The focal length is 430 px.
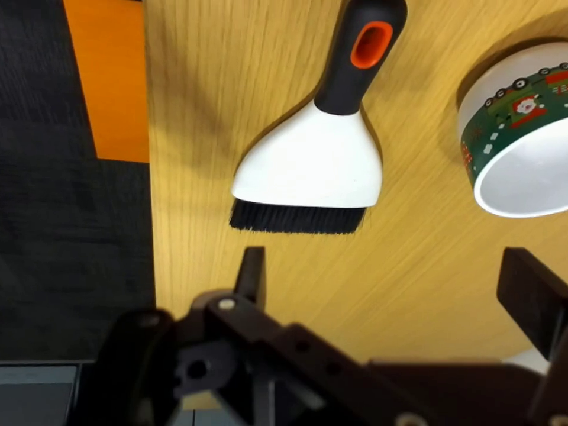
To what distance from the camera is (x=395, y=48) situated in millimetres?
312

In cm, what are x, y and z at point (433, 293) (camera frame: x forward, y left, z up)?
(71.6, -25.0, -13.4)

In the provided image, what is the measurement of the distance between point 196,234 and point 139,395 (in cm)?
43.7

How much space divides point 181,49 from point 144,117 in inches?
43.62

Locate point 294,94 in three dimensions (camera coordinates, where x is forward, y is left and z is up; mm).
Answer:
(341, -8, 93)

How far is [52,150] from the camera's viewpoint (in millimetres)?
1457

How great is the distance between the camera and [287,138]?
1.169 feet

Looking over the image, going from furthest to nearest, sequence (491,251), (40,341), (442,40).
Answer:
1. (40,341)
2. (491,251)
3. (442,40)

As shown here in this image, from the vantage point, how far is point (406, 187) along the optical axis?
458 mm

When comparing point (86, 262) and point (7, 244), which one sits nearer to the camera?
point (7, 244)

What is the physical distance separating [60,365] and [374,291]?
350.2cm

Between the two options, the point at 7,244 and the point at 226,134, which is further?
the point at 7,244

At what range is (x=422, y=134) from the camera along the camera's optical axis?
391 millimetres

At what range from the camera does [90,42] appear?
1130 millimetres

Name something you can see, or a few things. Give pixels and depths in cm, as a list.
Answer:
- whole brush [314,160]: 37.2 cm

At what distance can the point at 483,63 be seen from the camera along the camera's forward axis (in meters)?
0.33

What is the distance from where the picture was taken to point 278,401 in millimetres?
102

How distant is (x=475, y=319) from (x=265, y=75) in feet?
2.35
